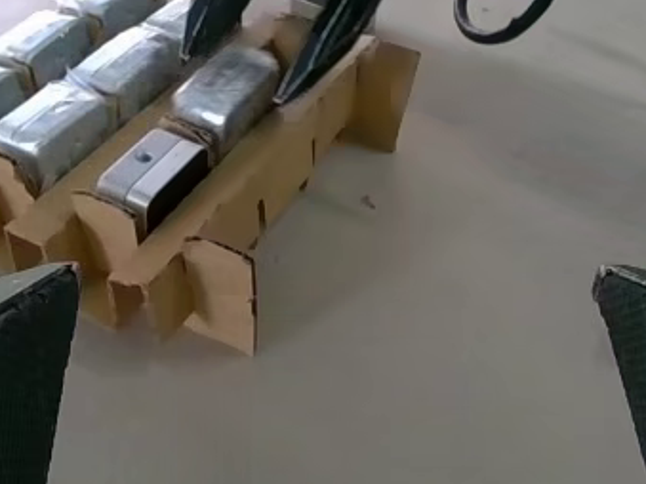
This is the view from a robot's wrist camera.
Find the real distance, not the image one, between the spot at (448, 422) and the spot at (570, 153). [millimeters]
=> 168
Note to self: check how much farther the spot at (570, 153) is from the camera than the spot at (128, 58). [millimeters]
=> 61
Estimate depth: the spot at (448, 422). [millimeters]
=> 235
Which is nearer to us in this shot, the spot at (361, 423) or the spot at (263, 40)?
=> spot at (361, 423)
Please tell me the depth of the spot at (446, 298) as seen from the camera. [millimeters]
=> 277
